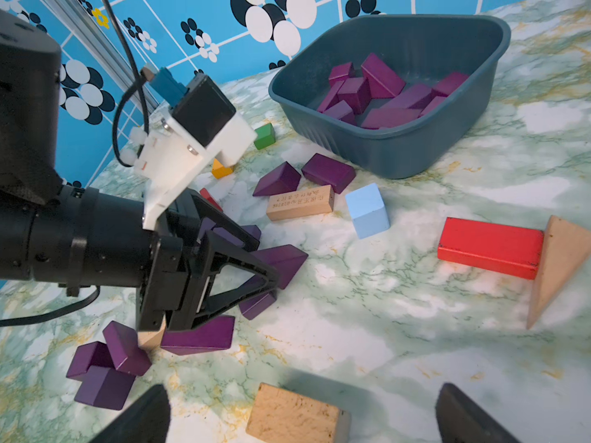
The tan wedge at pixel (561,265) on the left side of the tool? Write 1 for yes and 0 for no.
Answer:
0
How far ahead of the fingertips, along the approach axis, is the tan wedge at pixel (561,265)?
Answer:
Still 77 millimetres.
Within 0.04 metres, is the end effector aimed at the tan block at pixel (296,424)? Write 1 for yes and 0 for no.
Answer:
0
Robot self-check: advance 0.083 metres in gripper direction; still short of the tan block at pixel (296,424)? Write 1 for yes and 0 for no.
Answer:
0
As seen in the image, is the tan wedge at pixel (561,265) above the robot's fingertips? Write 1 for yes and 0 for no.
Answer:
1.
